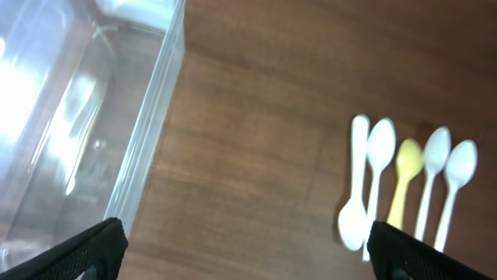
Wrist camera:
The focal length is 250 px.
Prompt: Scanning the gripper left-to-right across the camera view, does it line up with the yellow handle at (396, 215) after or before crossing where it is now?
Response: after

Prompt: If a horizontal line sweeps up the photo from its bottom edge, which would it touch first, the yellow spoon at (409, 155) or the yellow handle at (396, 215)?
Response: the yellow handle

